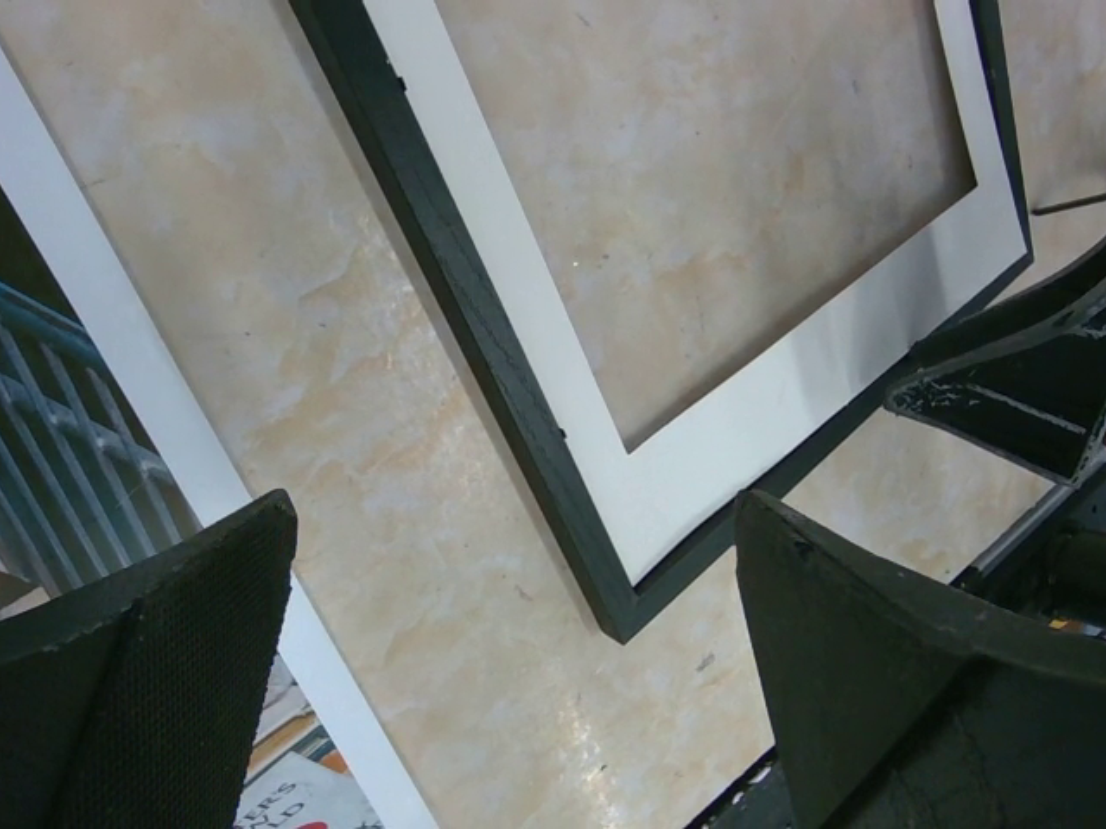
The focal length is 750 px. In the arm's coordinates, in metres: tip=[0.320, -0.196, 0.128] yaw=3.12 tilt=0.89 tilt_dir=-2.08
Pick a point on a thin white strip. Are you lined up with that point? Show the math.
Thin white strip: at (144, 370)
Going straight down, the gripper lands at: (341, 440)
Offset right in the picture ≈ -0.059 m
Offset up in the picture ≈ 0.025 m
Picture right, in the arm's axes = (cos(yaw), sin(yaw)) = (cos(3.12), sin(3.12)) = (-1.000, 0.022)
Picture up, in the arm's axes = (-sin(yaw), cos(yaw)) = (-0.022, -1.000)
Move = offset right × picture right + offset up × picture up = -0.059 × (-1.000, 0.022) + 0.025 × (-0.022, -1.000) = (0.058, -0.026) m
New position = tip + move = (0.320, -0.196) + (0.058, -0.026) = (0.378, -0.222) m
Distance to move = √(0.058² + (-0.026)²) = 0.064 m
Lined up (within 0.02 m)? 0.064 ≥ 0.02, so no
